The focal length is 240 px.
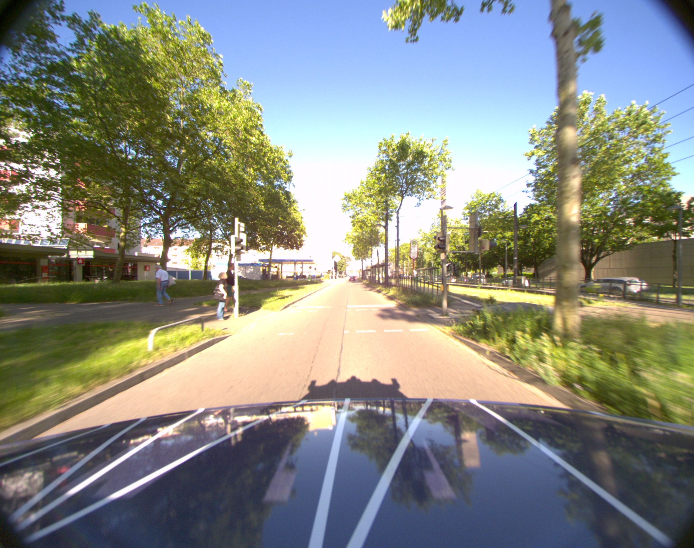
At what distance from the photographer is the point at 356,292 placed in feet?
74.9

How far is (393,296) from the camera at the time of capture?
1544cm

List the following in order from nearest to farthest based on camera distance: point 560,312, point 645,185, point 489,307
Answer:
point 560,312 → point 489,307 → point 645,185

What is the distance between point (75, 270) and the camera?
28.3m

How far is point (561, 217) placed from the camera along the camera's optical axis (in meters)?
3.78

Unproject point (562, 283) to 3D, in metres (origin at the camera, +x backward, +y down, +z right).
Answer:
(-3.78, 0.11, 3.32)

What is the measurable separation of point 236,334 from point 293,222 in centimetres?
1875

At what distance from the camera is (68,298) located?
38.3 ft

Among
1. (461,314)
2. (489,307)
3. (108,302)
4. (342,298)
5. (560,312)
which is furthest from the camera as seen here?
(342,298)

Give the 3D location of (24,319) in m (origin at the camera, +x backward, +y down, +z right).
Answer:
(-7.94, 1.40, -10.55)

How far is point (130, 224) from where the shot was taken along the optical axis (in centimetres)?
2439

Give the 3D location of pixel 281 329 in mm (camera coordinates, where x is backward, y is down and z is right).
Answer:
(-7724, 1669, -2108)

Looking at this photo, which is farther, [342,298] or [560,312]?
[342,298]

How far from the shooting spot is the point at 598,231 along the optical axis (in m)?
32.5

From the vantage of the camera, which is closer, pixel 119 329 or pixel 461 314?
pixel 119 329

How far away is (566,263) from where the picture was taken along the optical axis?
3.70 m

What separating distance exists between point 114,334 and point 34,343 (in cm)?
125

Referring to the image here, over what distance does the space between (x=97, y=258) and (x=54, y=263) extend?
3.63 metres

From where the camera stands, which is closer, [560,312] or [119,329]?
[560,312]

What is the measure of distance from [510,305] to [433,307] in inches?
150

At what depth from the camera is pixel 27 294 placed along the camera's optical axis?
13.0 meters

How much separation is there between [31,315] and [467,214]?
33668 millimetres

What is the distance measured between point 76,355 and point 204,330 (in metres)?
2.33
